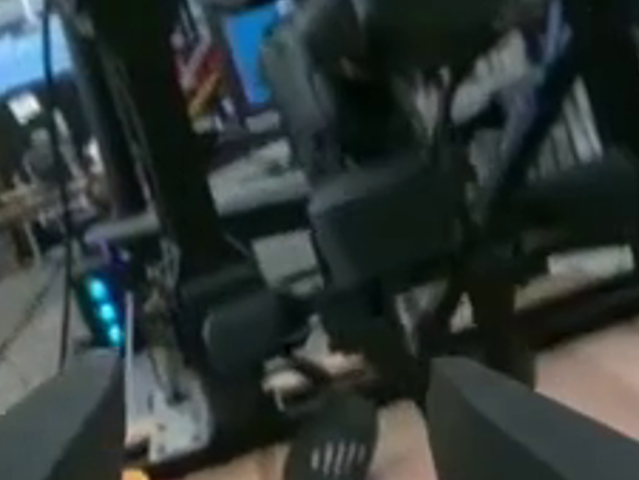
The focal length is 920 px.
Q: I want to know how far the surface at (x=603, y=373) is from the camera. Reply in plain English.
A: The surface at (x=603, y=373) lies at roughly 58.8 centimeters from the camera.
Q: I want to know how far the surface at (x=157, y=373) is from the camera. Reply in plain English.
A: The surface at (x=157, y=373) lies at roughly 72.7 centimeters from the camera.
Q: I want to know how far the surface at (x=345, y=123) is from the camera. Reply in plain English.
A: The surface at (x=345, y=123) lies at roughly 35.9 centimeters from the camera.
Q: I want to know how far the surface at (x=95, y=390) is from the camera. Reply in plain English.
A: The surface at (x=95, y=390) lies at roughly 9.3 centimeters from the camera.
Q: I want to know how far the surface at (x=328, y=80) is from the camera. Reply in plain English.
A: The surface at (x=328, y=80) lies at roughly 36.1 centimeters from the camera.
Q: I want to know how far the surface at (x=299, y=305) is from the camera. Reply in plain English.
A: The surface at (x=299, y=305) lies at roughly 64.7 centimeters from the camera.
